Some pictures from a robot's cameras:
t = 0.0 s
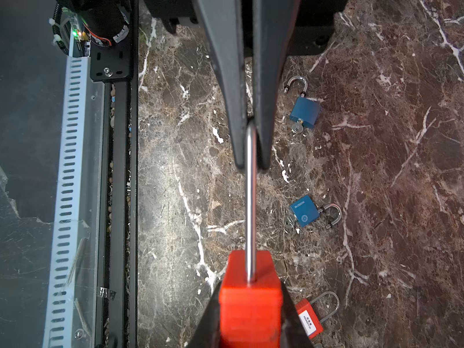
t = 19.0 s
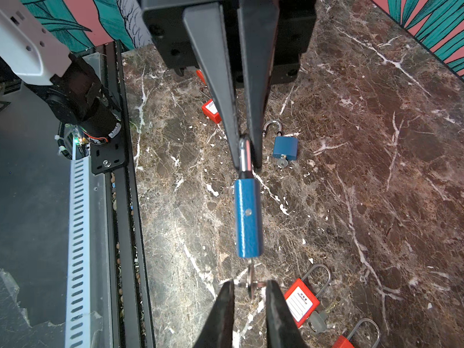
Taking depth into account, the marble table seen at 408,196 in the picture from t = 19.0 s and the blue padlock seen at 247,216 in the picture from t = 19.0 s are 14.3 inches apart.
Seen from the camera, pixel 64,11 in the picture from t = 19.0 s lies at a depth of 22.0 inches.
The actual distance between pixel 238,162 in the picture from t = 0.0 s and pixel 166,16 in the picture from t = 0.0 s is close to 3.6 inches.
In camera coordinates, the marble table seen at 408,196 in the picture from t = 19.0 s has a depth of 12.1 inches.
